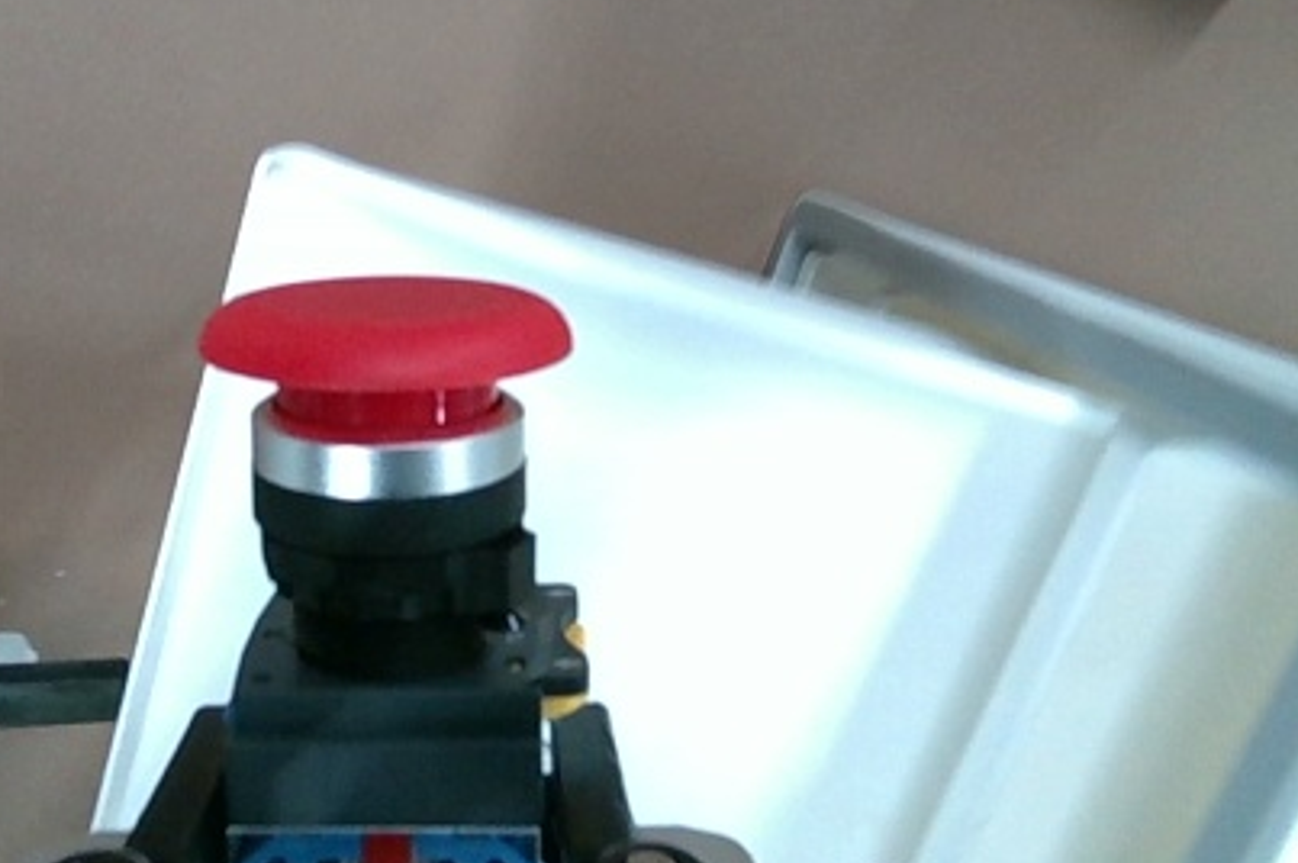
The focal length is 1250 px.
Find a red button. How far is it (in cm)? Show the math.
Location: (378, 359)
Endpoints: (210, 360), (555, 360)
Apparent span = 555 - 210 = 345 px
Actual span ~ 3.9 cm
Distance = focal length * actual span / apparent span = 1250 * 3.9 / 345 = 14.1 cm
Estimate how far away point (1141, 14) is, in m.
0.412
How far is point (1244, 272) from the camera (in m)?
0.436
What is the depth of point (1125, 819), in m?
0.203
